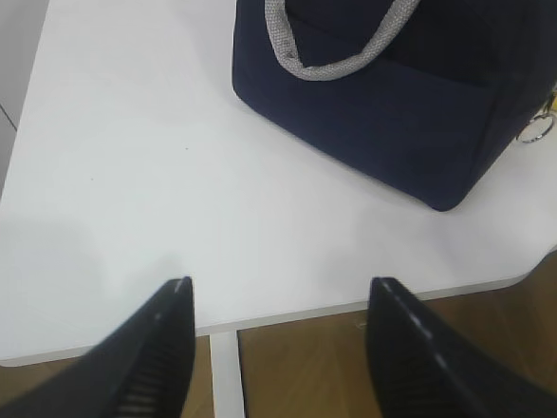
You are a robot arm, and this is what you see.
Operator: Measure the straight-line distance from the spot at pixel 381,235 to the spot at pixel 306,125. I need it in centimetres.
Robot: 10.6 centimetres
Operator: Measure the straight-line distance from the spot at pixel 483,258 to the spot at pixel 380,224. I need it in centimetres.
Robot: 7.4 centimetres
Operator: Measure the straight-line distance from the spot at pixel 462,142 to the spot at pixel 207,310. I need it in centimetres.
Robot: 20.3 centimetres
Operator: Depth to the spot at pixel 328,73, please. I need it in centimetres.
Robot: 30.5 centimetres
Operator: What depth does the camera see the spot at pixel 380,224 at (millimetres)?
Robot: 354 millimetres
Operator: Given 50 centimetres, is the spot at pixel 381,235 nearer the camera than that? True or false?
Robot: true
